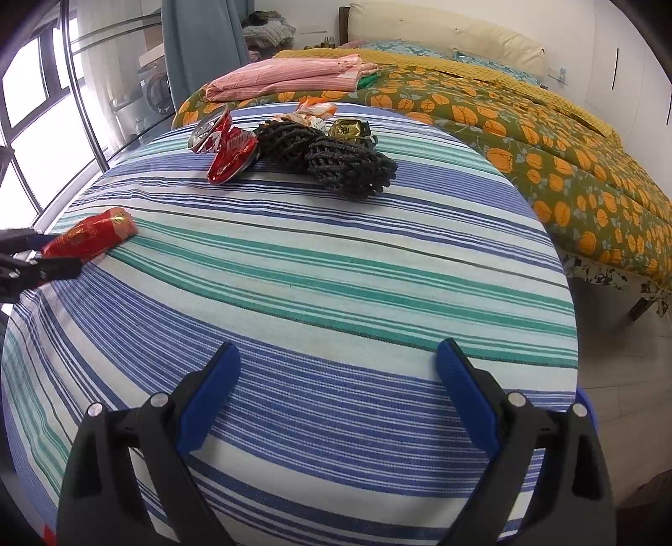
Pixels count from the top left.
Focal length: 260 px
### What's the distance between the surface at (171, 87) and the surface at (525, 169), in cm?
184.3

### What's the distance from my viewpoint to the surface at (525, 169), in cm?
32.2

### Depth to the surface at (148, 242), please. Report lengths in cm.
17.2

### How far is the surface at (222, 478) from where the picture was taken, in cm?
7.8

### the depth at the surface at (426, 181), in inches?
8.1

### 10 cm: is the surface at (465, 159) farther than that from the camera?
Yep

